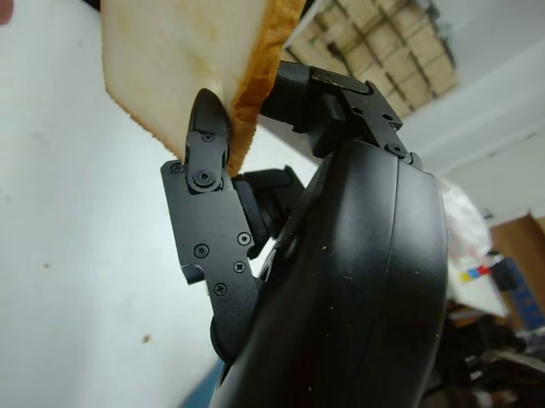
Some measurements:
The spot at pixel x=54, y=308 is how far from the camera?
=> ~19.1 centimetres
Find the depth of the spot at pixel x=439, y=96.
=> ~281.7 centimetres
between the spot at pixel x=53, y=229 and the spot at pixel x=516, y=123 which is further from camera
=> The spot at pixel x=516, y=123
The spot at pixel x=125, y=121 and the spot at pixel x=194, y=349: which one is nearer to the camera?
=> The spot at pixel x=194, y=349
I need to know: is the spot at pixel x=97, y=123 over 20 centimetres from the camera? Write 1 for yes and 0 for no.
=> 1
How far would I have to move to get from the spot at pixel x=516, y=123 to the spot at pixel x=53, y=229 in a straight line?
=> ~446.1 centimetres
